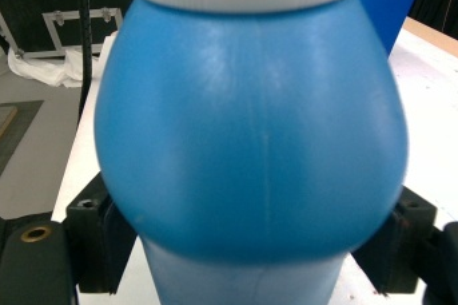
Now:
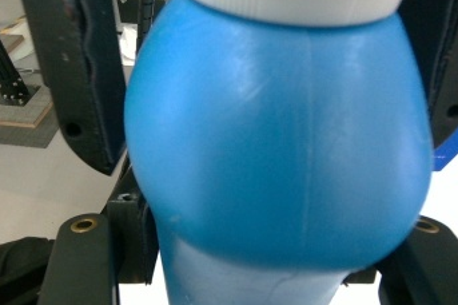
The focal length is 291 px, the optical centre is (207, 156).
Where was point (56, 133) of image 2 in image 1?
[8, 162]
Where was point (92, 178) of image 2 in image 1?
[53, 200]
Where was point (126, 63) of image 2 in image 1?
[73, 84]
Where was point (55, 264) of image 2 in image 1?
on the gripper
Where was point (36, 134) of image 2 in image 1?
out of view
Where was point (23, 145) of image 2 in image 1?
out of view
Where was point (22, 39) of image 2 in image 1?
out of view
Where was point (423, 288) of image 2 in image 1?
on the gripper
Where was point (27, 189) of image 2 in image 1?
out of view
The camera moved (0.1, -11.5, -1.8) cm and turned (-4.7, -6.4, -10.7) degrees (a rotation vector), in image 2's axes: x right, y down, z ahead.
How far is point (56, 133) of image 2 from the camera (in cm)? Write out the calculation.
Same point in image 1: (8, 162)
Lens distortion: small
Corrected for the turn = (8, 162) rotated by (4.7, 6.4, 10.7) degrees = (56, 107)
Shift in y = 107 - 133 = -26 px
Pixels from centre = 107 - 156 = -49 px
Depth = (focal length * move down - pixels from centre * move ahead) / shift = (291 * (-11.5) - (-49) * (-1.8)) / (-26) = (-3346.5 - 88.2) / (-26) = -3434.7 / (-26) = 132.1 cm
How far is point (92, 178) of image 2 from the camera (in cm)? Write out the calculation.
Same point in image 1: (53, 200)
Lens distortion: small
Corrected for the turn = (53, 200) rotated by (4.7, 6.4, 10.7) degrees = (90, 150)
Shift in y = 150 - 178 = -28 px
Pixels from centre = 150 - 156 = -6 px
Depth = (focal length * move down - pixels from centre * move ahead) / shift = (291 * (-11.5) - (-6) * (-1.8)) / (-28) = (-3346.5 - 10.8) / (-28) = -3357.3 / (-28) = 119.9 cm
